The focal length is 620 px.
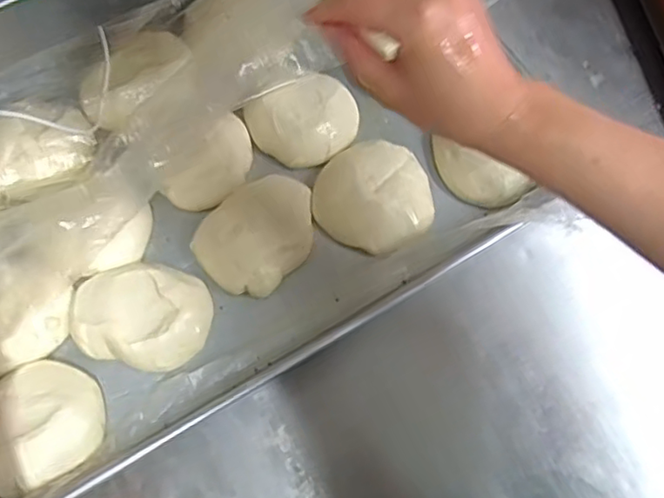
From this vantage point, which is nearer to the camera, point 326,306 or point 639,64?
point 326,306

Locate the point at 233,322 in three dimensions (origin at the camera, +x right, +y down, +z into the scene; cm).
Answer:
(-8.8, 6.6, 55.4)

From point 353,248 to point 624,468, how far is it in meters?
0.290

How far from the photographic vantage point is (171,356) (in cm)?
52.4

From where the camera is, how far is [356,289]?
56.7cm

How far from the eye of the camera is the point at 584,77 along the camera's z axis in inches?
25.84

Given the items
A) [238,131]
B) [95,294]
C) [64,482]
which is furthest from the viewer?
[238,131]

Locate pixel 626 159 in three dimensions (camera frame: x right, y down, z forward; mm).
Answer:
(156, -47, 335)

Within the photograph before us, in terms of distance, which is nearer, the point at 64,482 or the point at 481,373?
the point at 64,482

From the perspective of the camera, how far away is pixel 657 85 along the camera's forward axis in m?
0.648

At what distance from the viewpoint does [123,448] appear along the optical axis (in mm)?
500

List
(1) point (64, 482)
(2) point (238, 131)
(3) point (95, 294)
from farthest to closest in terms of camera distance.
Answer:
(2) point (238, 131) > (3) point (95, 294) > (1) point (64, 482)

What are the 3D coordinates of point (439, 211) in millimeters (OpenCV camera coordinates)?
(99, -35, 580)

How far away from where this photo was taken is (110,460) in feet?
1.621

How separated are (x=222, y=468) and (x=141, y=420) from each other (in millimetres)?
78

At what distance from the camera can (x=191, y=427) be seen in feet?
1.702

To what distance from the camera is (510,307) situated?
567 mm

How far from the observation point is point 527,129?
348 mm

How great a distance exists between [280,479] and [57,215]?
29.7 cm

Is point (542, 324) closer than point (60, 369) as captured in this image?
No

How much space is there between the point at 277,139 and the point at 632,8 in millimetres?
411

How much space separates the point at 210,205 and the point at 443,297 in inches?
9.17

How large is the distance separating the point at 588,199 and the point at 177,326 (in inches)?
13.18
